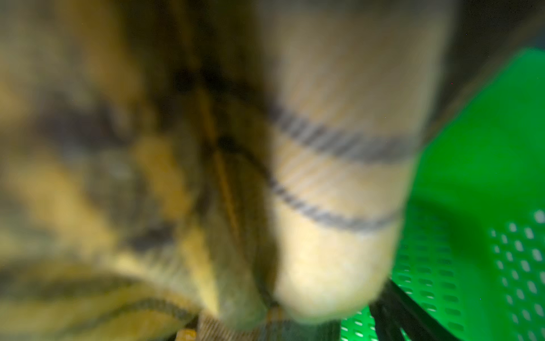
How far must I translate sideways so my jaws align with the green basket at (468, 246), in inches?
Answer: Roughly 4.8 inches to the right.
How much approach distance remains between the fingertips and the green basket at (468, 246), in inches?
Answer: Around 1.1 inches forward.
